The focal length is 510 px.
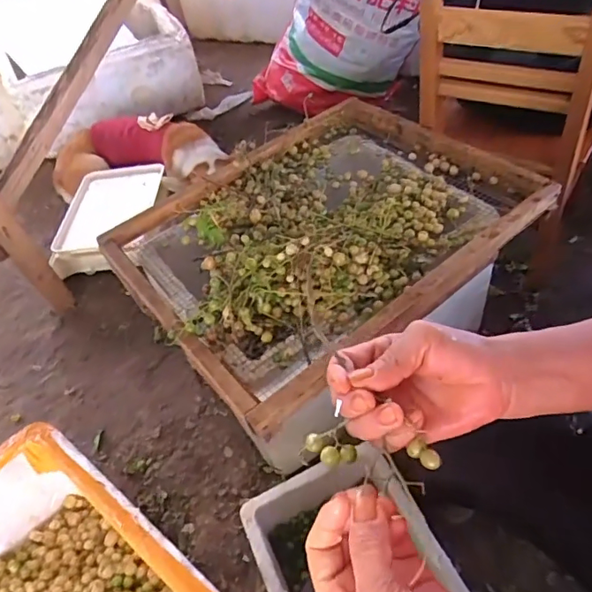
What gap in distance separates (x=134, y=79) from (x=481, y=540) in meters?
1.518

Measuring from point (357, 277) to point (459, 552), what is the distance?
0.432 m

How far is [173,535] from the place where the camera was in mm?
834

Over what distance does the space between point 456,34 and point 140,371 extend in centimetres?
83.6

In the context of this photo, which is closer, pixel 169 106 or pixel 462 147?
pixel 462 147

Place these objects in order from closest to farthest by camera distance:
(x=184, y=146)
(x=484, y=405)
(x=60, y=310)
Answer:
1. (x=484, y=405)
2. (x=60, y=310)
3. (x=184, y=146)

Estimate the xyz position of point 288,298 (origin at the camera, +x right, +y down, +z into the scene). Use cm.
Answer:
(-1.0, 0.3, 69.8)

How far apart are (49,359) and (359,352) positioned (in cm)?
95.3

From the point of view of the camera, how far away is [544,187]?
774 mm

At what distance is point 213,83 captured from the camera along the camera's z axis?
1.851m

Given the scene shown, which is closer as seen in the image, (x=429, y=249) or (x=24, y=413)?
(x=429, y=249)

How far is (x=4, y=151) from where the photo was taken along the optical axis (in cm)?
158.8

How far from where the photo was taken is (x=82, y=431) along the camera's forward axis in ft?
3.260

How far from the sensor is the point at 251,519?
0.701 m

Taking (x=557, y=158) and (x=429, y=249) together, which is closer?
(x=429, y=249)

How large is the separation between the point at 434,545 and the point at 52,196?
1.399m

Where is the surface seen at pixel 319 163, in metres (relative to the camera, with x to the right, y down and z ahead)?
(0.043, -0.242, 0.938)

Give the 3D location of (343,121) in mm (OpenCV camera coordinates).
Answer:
(90, -332, 978)

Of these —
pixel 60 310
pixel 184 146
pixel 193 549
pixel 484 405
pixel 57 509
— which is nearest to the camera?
pixel 484 405

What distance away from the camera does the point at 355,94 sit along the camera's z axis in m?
1.503

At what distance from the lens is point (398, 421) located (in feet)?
0.985

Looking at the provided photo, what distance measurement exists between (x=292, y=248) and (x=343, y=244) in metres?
0.082

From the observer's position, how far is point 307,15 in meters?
1.340
